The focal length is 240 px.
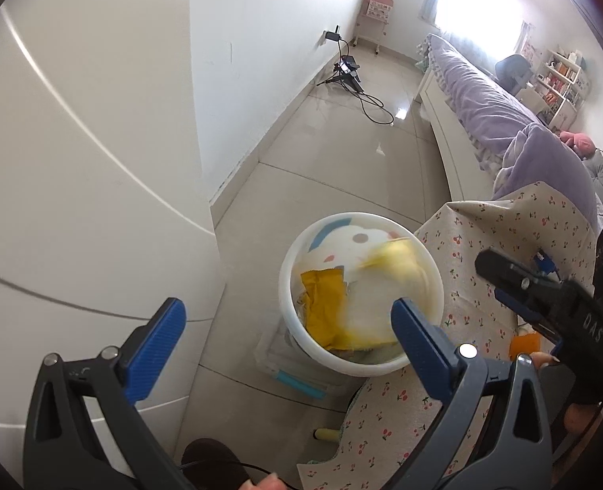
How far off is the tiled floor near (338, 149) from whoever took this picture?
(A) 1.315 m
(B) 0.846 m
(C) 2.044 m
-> (B)
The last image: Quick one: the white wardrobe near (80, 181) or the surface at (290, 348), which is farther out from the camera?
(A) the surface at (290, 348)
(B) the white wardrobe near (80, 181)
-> (A)
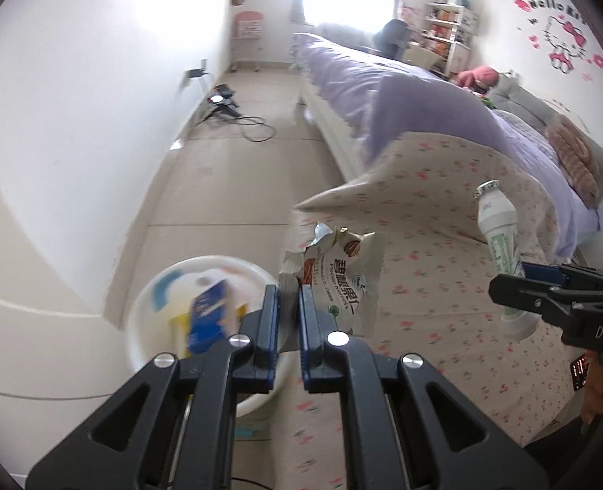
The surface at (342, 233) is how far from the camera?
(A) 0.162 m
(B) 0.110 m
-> (A)
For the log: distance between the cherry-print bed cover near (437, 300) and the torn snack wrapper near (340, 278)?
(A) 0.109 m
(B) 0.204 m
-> (B)
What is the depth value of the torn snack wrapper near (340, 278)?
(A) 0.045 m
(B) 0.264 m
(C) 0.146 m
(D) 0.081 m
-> (C)
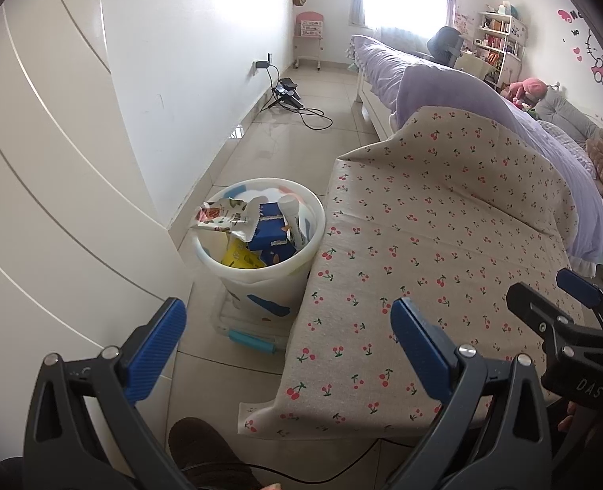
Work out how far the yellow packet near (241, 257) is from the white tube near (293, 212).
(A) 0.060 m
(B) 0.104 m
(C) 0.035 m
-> (B)
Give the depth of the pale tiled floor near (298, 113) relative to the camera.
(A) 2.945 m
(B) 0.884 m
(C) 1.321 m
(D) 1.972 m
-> (C)
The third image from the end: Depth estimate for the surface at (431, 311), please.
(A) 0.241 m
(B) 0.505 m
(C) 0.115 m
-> (A)
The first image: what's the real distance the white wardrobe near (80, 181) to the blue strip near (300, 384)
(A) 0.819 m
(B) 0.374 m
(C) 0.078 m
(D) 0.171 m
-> (B)
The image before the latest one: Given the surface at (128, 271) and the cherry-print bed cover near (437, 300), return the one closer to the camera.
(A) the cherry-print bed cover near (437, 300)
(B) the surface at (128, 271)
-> (A)
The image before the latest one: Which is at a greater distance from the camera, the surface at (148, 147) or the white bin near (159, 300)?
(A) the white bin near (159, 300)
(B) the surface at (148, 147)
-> (B)
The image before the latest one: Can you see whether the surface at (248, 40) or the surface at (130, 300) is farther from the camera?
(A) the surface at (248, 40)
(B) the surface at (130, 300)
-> (A)
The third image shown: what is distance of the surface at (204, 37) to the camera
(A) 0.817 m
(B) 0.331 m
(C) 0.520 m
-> (C)
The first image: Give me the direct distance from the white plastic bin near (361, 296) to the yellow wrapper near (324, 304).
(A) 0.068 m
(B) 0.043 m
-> (B)
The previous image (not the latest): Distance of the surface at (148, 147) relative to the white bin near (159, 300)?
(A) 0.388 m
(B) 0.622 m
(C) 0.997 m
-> (B)
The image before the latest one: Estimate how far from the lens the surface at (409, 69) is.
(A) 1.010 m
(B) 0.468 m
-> (A)
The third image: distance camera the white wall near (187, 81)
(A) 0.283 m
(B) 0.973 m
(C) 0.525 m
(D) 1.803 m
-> (C)
